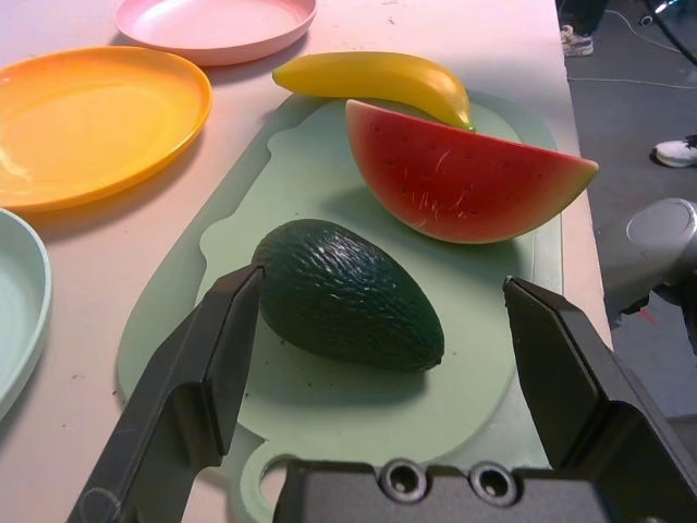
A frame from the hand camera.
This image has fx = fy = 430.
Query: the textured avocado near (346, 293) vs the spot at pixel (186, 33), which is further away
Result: spot at pixel (186, 33)
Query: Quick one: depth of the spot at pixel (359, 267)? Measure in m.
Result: 0.165
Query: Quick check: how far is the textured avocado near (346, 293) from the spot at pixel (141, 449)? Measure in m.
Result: 0.101
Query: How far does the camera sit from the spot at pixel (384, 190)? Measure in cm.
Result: 23.4
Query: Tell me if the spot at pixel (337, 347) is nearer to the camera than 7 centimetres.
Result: No
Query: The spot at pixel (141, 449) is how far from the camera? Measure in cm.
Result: 6.6
